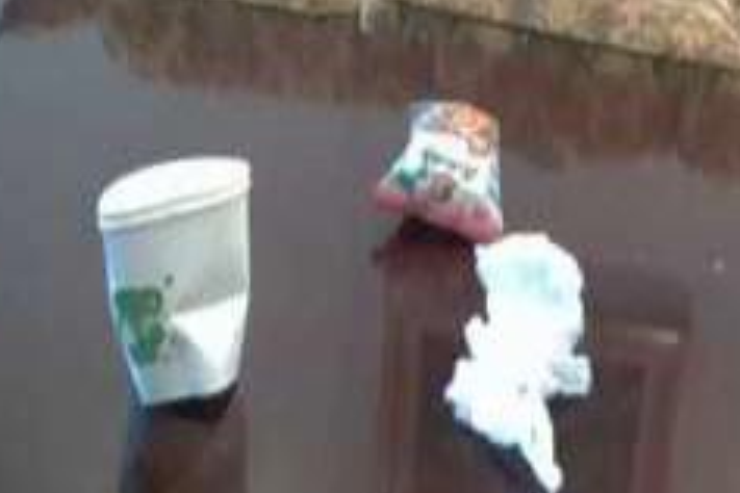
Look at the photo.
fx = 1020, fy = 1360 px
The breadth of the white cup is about 67mm.
